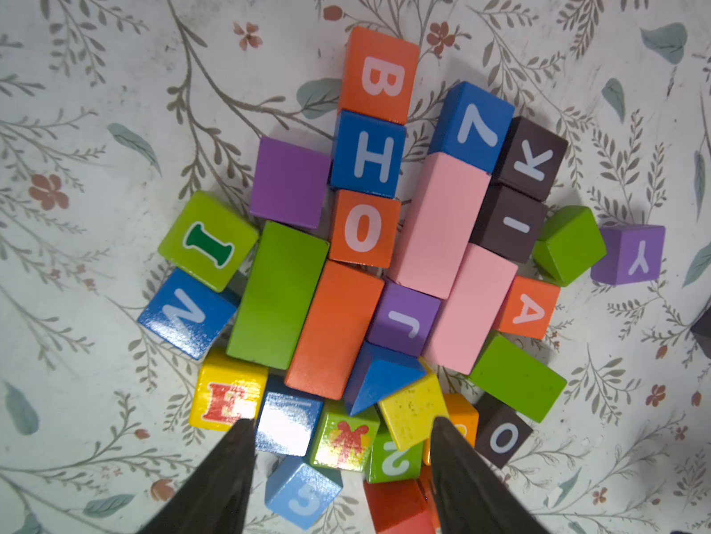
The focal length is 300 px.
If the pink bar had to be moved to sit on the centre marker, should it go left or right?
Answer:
left
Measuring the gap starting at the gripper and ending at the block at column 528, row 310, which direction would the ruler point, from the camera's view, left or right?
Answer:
right
